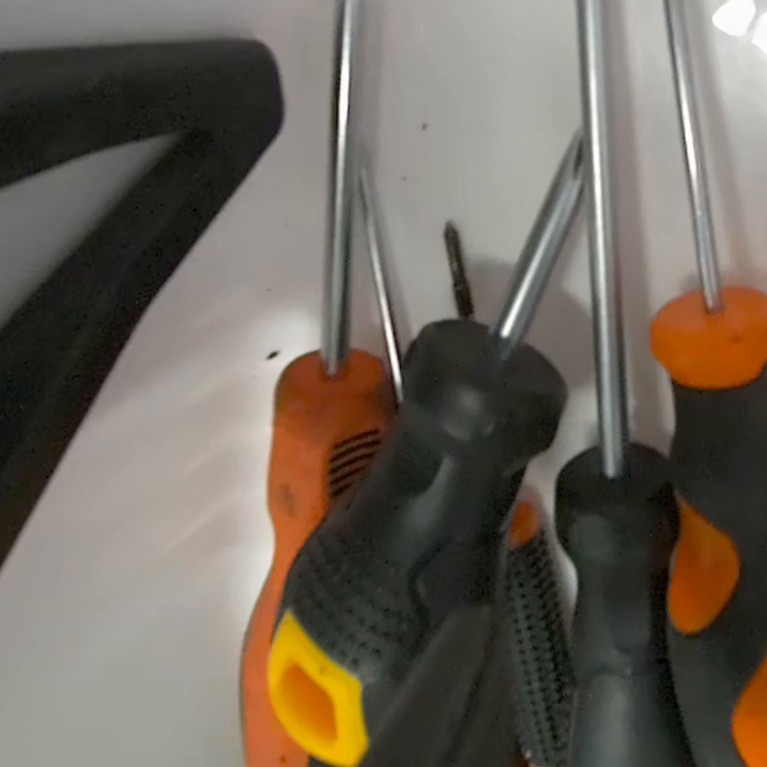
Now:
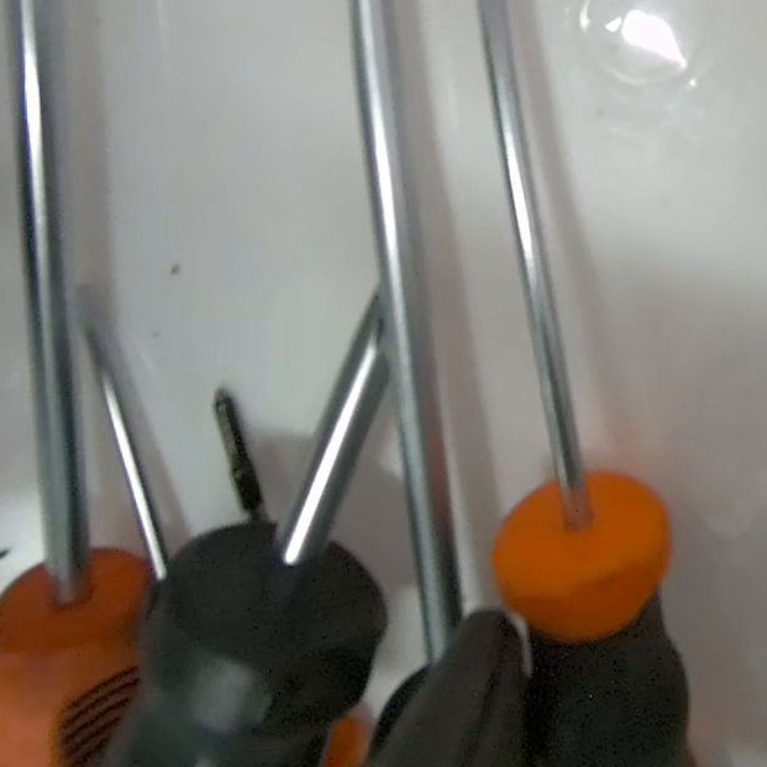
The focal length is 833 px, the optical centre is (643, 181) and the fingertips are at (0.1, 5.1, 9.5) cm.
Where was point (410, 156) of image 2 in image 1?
[609, 31]
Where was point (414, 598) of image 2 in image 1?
[589, 388]
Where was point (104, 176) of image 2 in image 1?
[380, 57]
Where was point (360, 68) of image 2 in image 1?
out of view
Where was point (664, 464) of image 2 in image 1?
out of view
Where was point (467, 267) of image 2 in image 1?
[639, 126]
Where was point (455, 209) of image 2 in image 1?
[634, 80]
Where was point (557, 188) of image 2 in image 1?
[704, 64]
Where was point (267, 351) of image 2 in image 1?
[484, 193]
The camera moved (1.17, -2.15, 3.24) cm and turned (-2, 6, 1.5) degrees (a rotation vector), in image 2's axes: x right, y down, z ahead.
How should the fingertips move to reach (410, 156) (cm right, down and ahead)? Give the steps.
Match in image 1: (609, 31)
Lens distortion: small, but non-square pixels can throw off triangulation
Estimated depth ≈ 9.8 cm
Right of the camera = (x − centre x) × depth / focal length = (410 − 643) × 9.8 / 833 = -2.7 cm
Down from the camera = (y − centre y) × depth / focal length = (156 − 181) × 9.8 / 833 = -0.3 cm
From the fingertips = (right, down, depth) − fingertips = (-2.7, -0.3, 9.8) − (0.1, 5.1, 9.5) = (-2.8, -5.4, 0.3) cm
Between the fingers? no
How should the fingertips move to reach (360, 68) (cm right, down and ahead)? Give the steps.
Match in image 1: out of view, so can't triangulate
Estimated depth ≈ 9.5 cm
Right of the camera = (x − centre x) × depth / focal length = (360 − 643) × 9.5 / 833 = -3.2 cm
Down from the camera = (y − centre y) × depth / focal length = (68 − 181) × 9.5 / 833 = -1.3 cm
From the fingertips = (right, down, depth) − fingertips = (-3.2, -1.3, 9.5) − (0.1, 5.1, 9.5) = (-3.3, -6.4, 0.0) cm
Between the fingers? no
